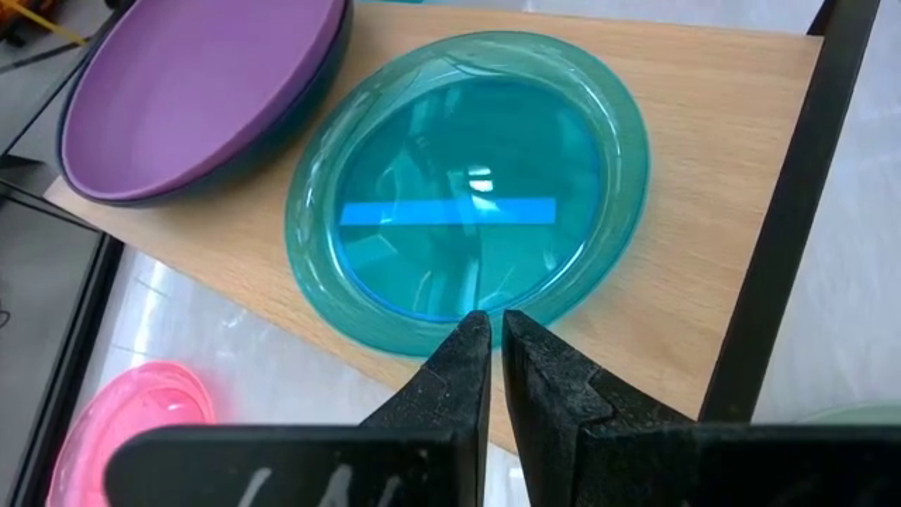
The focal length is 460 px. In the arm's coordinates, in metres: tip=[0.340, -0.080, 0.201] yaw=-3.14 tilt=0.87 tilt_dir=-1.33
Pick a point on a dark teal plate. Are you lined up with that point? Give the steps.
Dark teal plate: at (470, 182)
Where the gripper would land if lowered straight down: (527, 387)
Gap right in the picture ≈ -0.017 m
Gap up in the picture ≈ 0.086 m
Picture right, in the arm's axes = (cos(yaw), sin(yaw)) = (cos(-3.14), sin(-3.14)) = (-1.000, -0.002)
Picture up, in the arm's axes = (-sin(yaw), cos(yaw)) = (0.002, -1.000)
Move = gap right * picture right + gap up * picture up = -0.017 * (-1.000, -0.002) + 0.086 * (0.002, -1.000) = (0.017, -0.086) m
Target = tip + move = (0.340, -0.080) + (0.017, -0.086) = (0.357, -0.166) m
Distance to move = sqrt(0.017^2 + (-0.086)^2) = 0.088 m
Lined up (within 0.02 m)? 0.088 >= 0.02, so no
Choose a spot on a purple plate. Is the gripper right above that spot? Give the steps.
Purple plate: at (204, 64)
Where the gripper would land if lowered straight down: (527, 387)
Gap right in the picture ≈ -0.185 m
Gap up in the picture ≈ 0.205 m
Picture right, in the arm's axes = (cos(yaw), sin(yaw)) = (cos(-3.14), sin(-3.14)) = (-1.000, -0.002)
Picture up, in the arm's axes = (-sin(yaw), cos(yaw)) = (0.002, -1.000)
Move = gap right * picture right + gap up * picture up = -0.185 * (-1.000, -0.002) + 0.205 * (0.002, -1.000) = (0.185, -0.205) m
Target = tip + move = (0.340, -0.080) + (0.185, -0.205) = (0.525, -0.285) m
Distance to move = sqrt(0.185^2 + (-0.205)^2) = 0.276 m
Lined up (within 0.02 m)? 0.276 >= 0.02, so no
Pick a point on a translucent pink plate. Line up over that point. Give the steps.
Translucent pink plate: at (155, 396)
Where the gripper would land if lowered straight down: (527, 387)
Gap right in the picture ≈ -0.339 m
Gap up in the picture ≈ 0.043 m
Picture right, in the arm's axes = (cos(yaw), sin(yaw)) = (cos(-3.14), sin(-3.14)) = (-1.000, -0.002)
Picture up, in the arm's axes = (-sin(yaw), cos(yaw)) = (0.002, -1.000)
Move = gap right * picture right + gap up * picture up = -0.339 * (-1.000, -0.002) + 0.043 * (0.002, -1.000) = (0.339, -0.042) m
Target = tip + move = (0.340, -0.080) + (0.339, -0.042) = (0.679, -0.122) m
Distance to move = sqrt(0.339^2 + (-0.042)^2) = 0.342 m
Lined up before the move (within 0.02 m)? 0.342 >= 0.02, so no
